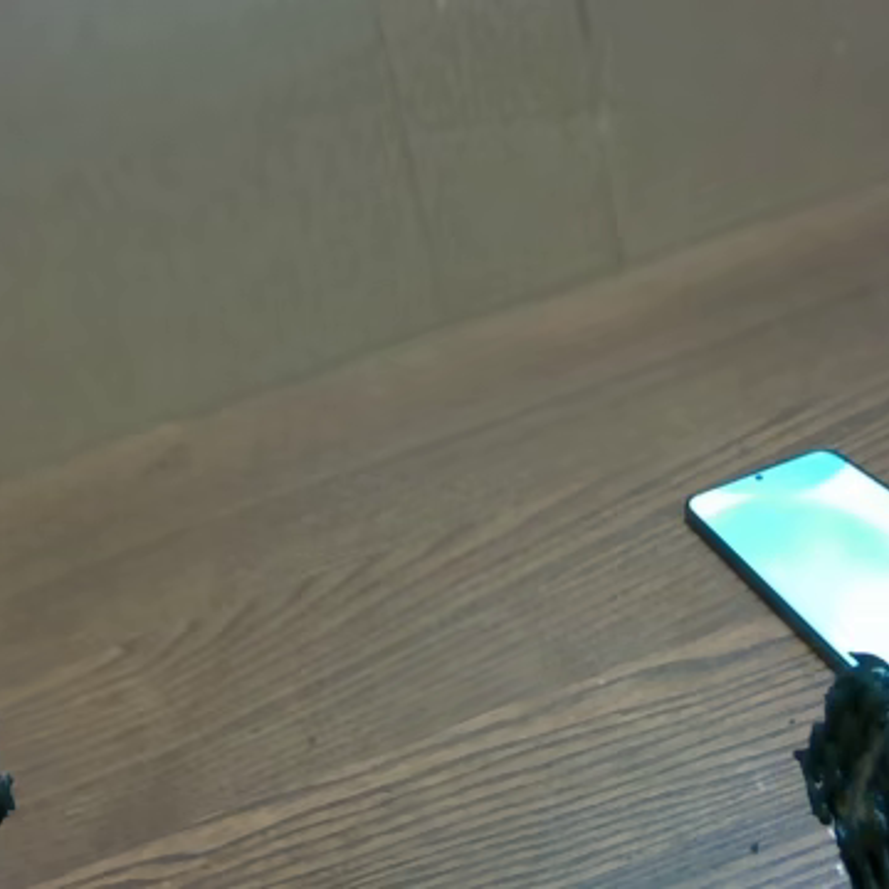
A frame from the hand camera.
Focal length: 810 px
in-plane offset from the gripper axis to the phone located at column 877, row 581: right 184 millimeters, down 102 millimeters
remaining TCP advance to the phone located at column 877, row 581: 173 millimeters
